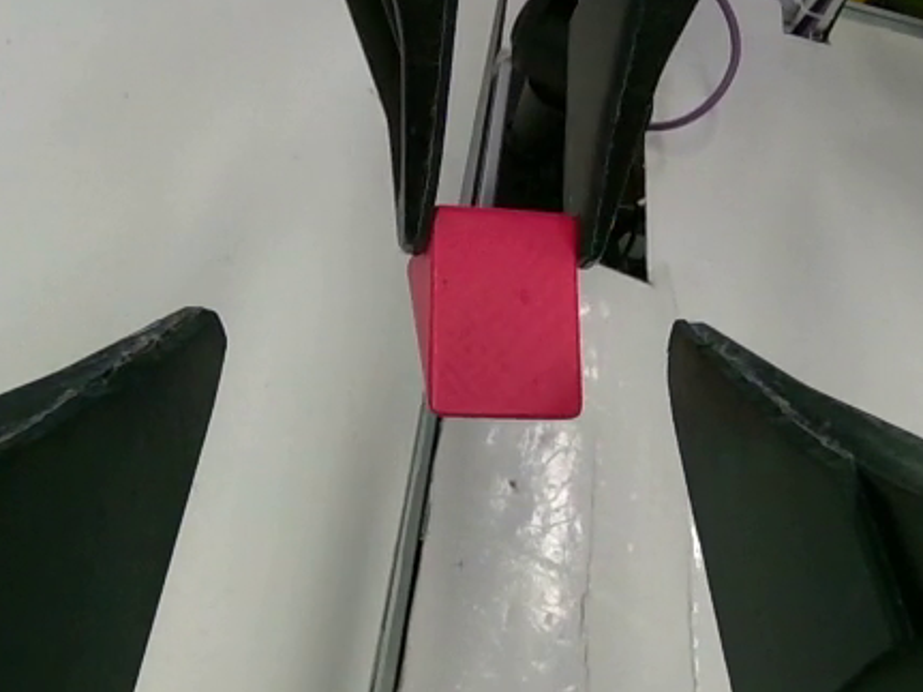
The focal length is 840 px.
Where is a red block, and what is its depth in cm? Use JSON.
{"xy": [497, 309], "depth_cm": 16.1}
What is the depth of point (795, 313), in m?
0.60
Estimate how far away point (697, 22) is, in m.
0.80
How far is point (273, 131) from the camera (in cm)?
60.4
